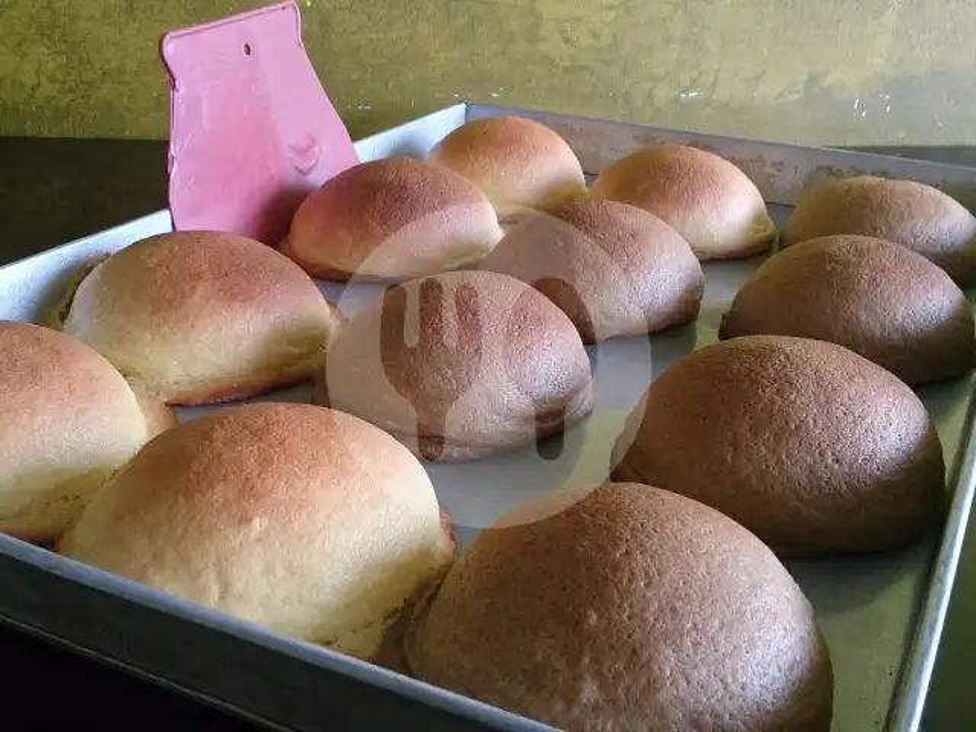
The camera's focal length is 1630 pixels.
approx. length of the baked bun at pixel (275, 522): 10 cm
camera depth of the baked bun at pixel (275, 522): 44 cm
